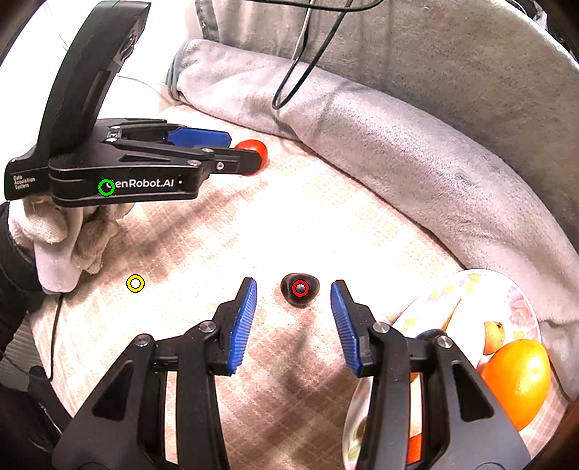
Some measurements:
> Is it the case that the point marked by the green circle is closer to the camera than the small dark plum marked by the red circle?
Yes.
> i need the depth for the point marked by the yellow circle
14.8 centimetres.
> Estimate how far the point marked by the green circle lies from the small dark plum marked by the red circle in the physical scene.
11.8 centimetres.
